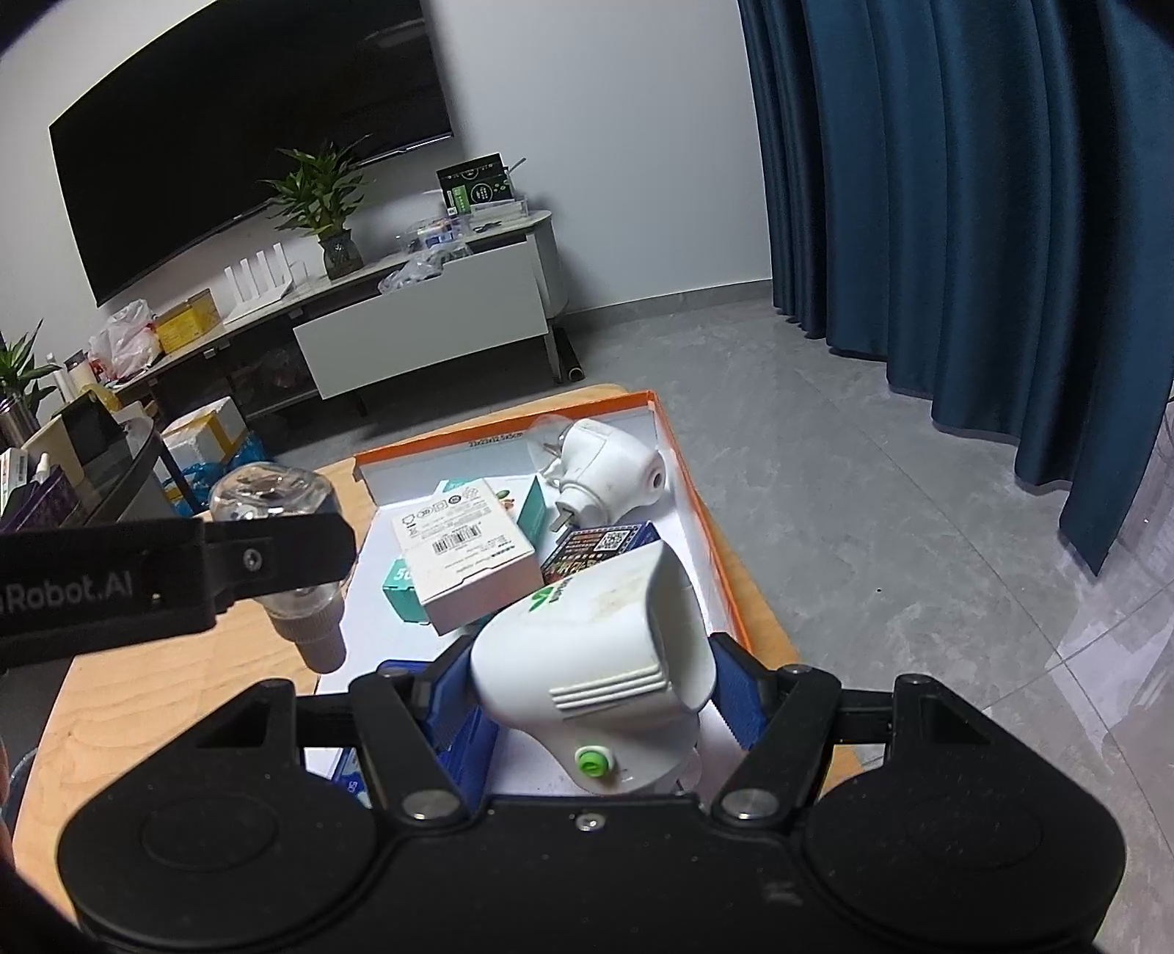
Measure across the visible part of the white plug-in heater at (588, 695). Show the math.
True size ≈ 4.9 cm
Edge pixels: (511, 729), (710, 644)
Size in pixels = √((710 − 511)² + (729 − 644)²) = 216 px
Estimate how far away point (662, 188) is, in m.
1.477
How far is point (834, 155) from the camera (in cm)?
100.2
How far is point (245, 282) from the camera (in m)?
1.381
